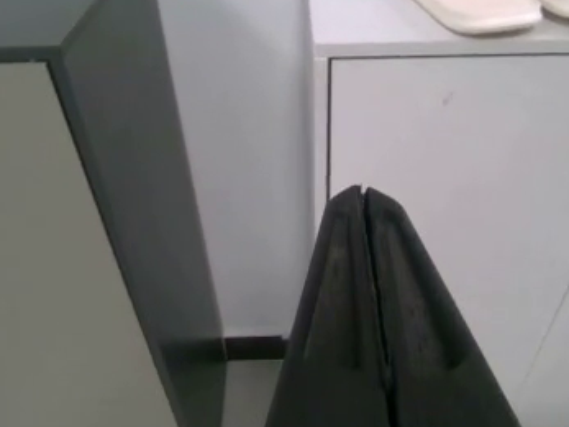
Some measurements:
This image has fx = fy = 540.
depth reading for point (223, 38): 60.7 centimetres
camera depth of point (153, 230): 55.1 centimetres
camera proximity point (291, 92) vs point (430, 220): point (430, 220)
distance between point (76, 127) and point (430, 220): 27.0 centimetres
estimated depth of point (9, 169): 40.0 centimetres
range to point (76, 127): 37.7 centimetres
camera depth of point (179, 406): 65.2 centimetres
